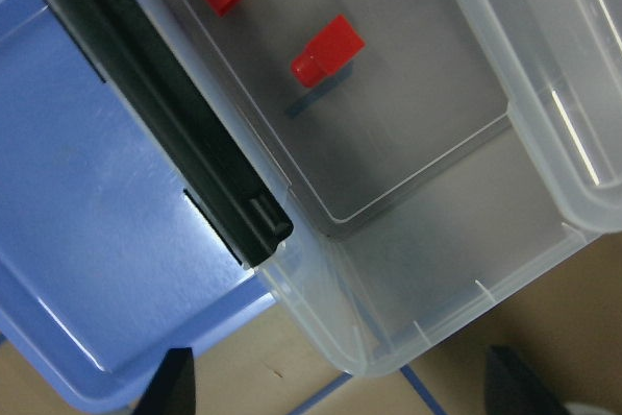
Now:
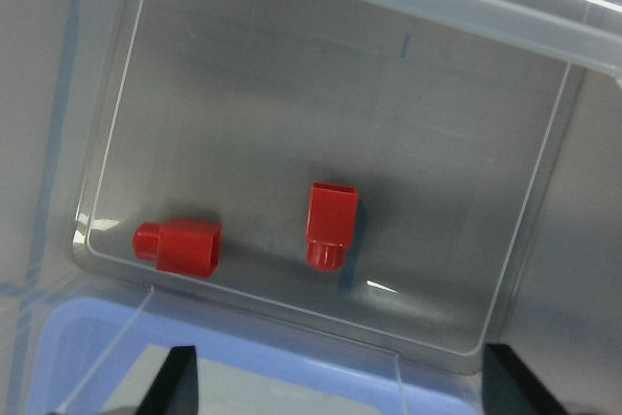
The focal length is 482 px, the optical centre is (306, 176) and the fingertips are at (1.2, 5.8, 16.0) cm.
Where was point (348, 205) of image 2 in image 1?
[353, 47]
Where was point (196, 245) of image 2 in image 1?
out of view
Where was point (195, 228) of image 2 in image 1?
out of view
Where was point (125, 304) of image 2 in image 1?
out of view
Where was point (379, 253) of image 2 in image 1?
[335, 107]
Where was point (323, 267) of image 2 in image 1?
[300, 76]
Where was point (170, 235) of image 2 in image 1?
out of view
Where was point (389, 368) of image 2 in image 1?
[279, 190]
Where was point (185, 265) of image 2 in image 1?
out of view
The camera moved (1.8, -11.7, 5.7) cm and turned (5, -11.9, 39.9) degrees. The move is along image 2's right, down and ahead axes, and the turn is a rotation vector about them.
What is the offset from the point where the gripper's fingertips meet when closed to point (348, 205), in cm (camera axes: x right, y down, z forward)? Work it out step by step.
In image 1: (353, 47)
Lens distortion: small
Without the rotation = (353, 47) rotated by (-5, 11.9, -39.9) degrees = (366, 52)
Parallax in y = 52 - 205 = -153 px
Pixels from centre = 52 - 176 = -124 px
Depth = (focal length * move down - pixels from centre * move ahead) / parallax = (482 * (-11.7) - (-124) * 5.7) / (-153) = (-5639.4 - (-706.8)) / (-153) = -4932.6 / (-153) = 32.2 cm
Right of the camera = (x - centre x) * depth / focal length = (348 - 306) * 32.2 / 482 = 2.8 cm
Down from the camera = (y - centre y) * depth / focal length = (205 - 176) * 32.2 / 482 = 1.9 cm
From the fingertips = (right, down, depth) - fingertips = (2.8, 1.9, 32.2) - (1.2, 5.8, 16.0) = (1.6, -3.9, 16.2) cm
If I closed now, would that point be between the fingertips? no
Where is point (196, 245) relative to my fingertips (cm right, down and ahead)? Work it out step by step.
In image 1: out of view, so can't triangulate
Depth by eye ~ 32.7 cm
Right of the camera = (x - centre x) * depth / focal length = (196 - 306) * 32.7 / 482 = -7.5 cm
Down from the camera = (y - centre y) * depth / focal length = (245 - 176) * 32.7 / 482 = 4.7 cm
From the fingertips = (right, down, depth) - fingertips = (-7.5, 4.7, 32.7) - (1.2, 5.8, 16.0) = (-8.7, -1.1, 16.7) cm
If I closed now, would that point be between the fingertips? no
